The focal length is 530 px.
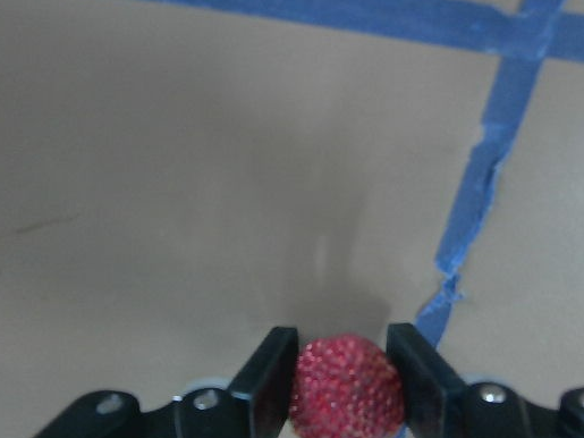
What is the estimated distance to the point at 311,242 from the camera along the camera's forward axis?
137 mm

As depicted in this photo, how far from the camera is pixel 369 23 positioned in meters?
0.11

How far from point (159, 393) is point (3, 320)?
48mm

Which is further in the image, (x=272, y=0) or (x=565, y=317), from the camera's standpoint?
(x=565, y=317)

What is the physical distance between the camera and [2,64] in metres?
0.11

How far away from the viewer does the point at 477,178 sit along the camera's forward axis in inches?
5.09

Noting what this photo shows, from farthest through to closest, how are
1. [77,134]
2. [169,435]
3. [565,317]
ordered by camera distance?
[565,317] → [77,134] → [169,435]

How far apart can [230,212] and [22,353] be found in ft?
0.25

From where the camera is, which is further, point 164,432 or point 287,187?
point 287,187

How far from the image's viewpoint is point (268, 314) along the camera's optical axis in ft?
0.48

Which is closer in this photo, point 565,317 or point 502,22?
point 502,22

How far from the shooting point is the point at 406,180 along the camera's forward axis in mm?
129

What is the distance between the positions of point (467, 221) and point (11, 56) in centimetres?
11.2

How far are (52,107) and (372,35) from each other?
0.07 meters

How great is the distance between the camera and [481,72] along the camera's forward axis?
0.383ft

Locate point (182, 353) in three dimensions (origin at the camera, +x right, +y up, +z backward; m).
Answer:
(-0.032, -0.039, -0.153)

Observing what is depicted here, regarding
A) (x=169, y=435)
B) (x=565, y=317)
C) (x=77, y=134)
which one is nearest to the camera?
(x=169, y=435)

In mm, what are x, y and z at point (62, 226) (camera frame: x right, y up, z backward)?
(-57, -2, -132)

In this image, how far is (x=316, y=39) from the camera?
112 millimetres

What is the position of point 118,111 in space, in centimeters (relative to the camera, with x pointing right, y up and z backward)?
(-3.8, 2.4, -11.9)

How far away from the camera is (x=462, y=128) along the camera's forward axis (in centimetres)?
12.3

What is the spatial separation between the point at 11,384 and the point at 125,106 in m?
0.10

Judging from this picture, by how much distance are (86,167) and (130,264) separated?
2.8 cm
